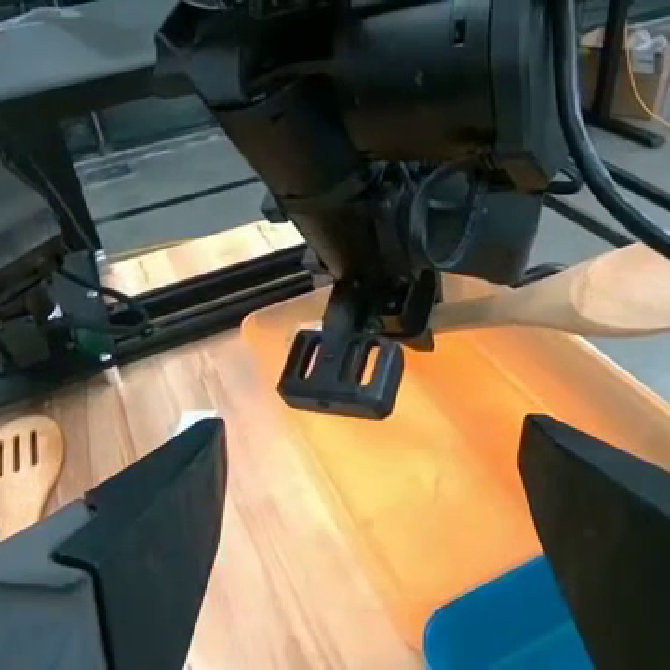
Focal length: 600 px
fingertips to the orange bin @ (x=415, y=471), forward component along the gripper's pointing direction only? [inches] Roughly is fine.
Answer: 10 in
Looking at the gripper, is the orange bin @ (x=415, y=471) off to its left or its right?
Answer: Right
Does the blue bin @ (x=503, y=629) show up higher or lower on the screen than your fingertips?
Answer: Lower
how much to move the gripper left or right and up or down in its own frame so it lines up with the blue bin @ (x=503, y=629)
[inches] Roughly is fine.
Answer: 3 in right, 7 in down
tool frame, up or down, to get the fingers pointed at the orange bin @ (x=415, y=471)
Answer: Down
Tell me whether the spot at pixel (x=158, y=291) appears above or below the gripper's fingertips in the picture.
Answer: Above
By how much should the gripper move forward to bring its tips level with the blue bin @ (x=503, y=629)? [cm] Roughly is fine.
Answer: 12 cm
